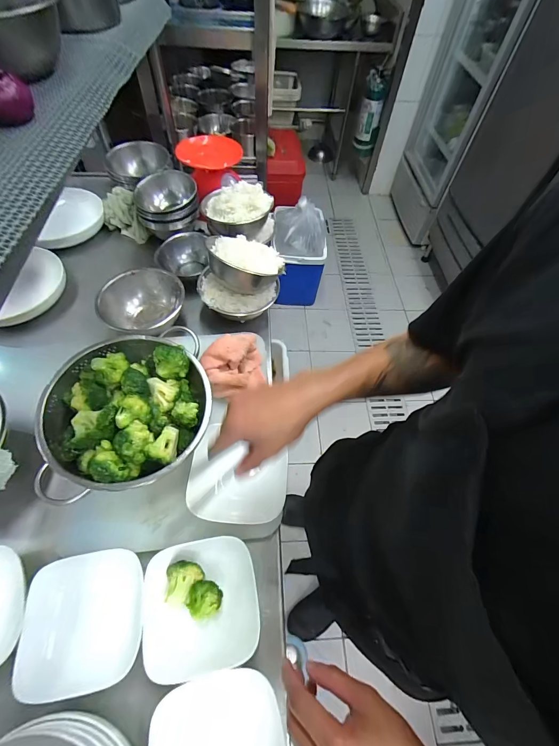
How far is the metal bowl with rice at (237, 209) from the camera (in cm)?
77.9
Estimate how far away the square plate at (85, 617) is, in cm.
41.7
